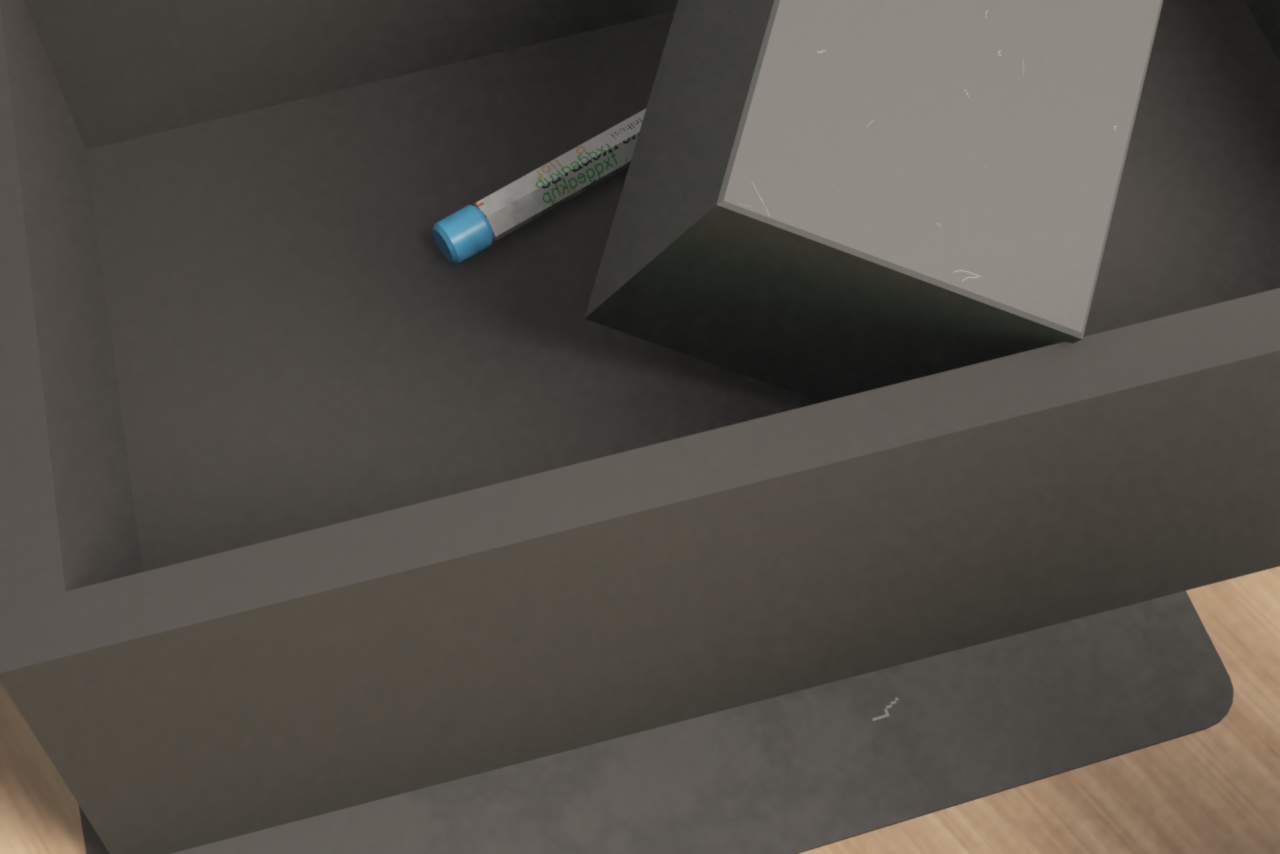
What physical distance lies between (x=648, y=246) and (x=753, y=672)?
0.08 metres

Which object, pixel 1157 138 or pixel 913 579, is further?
pixel 1157 138

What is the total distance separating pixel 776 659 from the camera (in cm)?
43.7

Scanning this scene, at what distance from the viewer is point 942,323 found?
40.8cm

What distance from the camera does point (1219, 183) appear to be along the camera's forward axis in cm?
51.1

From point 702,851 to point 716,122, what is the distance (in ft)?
0.45

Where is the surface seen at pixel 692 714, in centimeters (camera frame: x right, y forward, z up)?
(1.0, 44.6, -5.6)

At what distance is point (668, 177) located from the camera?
0.43 m

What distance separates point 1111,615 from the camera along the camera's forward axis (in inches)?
17.84

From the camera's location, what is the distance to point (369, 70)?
549mm

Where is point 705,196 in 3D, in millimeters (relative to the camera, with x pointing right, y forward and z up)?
(11, 392, 39)

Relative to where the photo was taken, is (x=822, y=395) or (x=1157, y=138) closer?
(x=822, y=395)

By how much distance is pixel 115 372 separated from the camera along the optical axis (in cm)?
50.6

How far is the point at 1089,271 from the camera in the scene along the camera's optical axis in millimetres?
398

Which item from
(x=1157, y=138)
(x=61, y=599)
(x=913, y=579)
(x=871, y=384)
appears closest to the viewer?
(x=61, y=599)

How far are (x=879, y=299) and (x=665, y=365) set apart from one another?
97 millimetres

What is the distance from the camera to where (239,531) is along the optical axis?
1.571ft

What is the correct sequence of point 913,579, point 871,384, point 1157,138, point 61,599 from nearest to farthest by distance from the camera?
point 61,599, point 913,579, point 871,384, point 1157,138

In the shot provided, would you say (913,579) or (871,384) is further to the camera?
(871,384)

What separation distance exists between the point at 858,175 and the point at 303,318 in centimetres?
16.7

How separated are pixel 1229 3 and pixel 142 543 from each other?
0.921 feet

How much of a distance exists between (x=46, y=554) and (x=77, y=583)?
1.0cm

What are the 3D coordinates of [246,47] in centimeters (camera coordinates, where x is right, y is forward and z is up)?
(-9.2, 53.4, 8.8)
